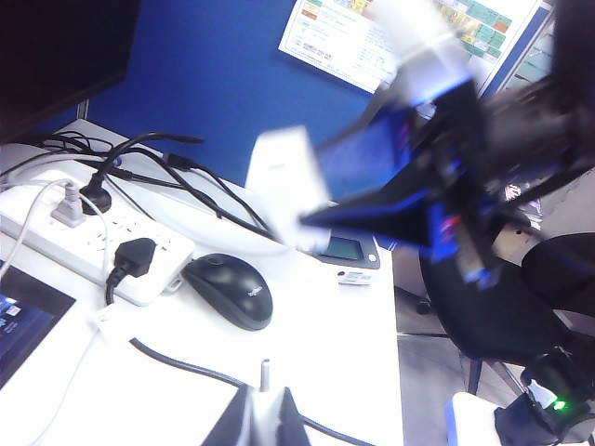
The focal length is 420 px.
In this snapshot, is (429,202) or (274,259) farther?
(274,259)

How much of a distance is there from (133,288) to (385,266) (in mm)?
447

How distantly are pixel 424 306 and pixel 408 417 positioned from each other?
1.799 ft

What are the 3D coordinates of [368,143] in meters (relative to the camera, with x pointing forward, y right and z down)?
(0.274, 0.041, -0.052)

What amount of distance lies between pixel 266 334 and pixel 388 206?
271 millimetres

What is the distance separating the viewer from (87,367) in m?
0.35

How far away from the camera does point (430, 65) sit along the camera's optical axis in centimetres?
17.4

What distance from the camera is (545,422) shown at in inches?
18.93

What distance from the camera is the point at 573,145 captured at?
232 millimetres

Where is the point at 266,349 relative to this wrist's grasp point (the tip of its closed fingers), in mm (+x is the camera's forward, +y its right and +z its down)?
(339, -31, 91)

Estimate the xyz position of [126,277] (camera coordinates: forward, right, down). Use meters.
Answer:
(0.405, -0.171, 0.051)

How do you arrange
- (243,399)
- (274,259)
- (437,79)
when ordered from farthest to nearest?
1. (274,259)
2. (437,79)
3. (243,399)

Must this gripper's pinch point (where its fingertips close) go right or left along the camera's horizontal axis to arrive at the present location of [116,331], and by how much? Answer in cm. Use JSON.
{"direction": "left", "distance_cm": 15.1}

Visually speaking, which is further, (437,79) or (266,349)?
(266,349)

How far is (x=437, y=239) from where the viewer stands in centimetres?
22.1

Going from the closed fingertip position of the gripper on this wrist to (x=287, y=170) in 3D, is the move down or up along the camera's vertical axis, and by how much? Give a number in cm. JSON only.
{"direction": "up", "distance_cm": 6.8}

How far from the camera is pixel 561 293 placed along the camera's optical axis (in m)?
1.43

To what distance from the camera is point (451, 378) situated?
165.1cm

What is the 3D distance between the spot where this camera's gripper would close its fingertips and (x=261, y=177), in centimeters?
15.7

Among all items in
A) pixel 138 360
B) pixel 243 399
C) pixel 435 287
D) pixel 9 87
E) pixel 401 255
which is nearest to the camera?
pixel 243 399

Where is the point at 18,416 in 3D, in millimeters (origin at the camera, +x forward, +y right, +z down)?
(302, -207, 139)

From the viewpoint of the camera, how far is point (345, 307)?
1.979ft

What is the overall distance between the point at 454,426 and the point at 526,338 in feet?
2.85

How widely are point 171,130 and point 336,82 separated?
285mm

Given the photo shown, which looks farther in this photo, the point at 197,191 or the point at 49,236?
the point at 197,191

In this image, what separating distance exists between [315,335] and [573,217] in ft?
6.33

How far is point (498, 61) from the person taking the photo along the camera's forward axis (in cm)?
58.6
